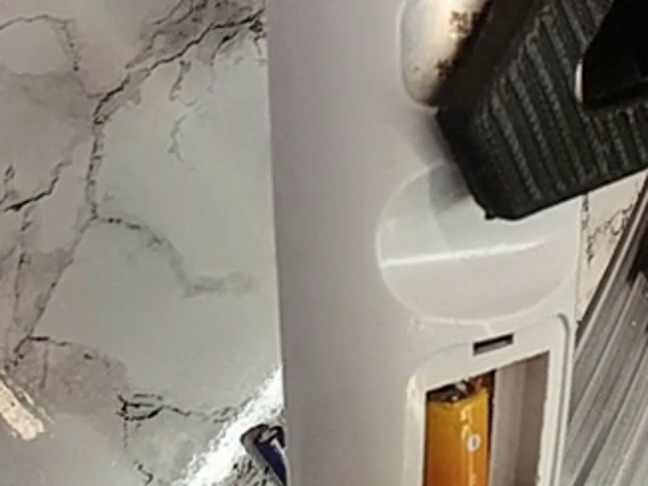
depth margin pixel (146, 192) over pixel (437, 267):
5 inches
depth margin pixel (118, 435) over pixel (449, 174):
4 inches
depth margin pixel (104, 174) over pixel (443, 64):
5 inches
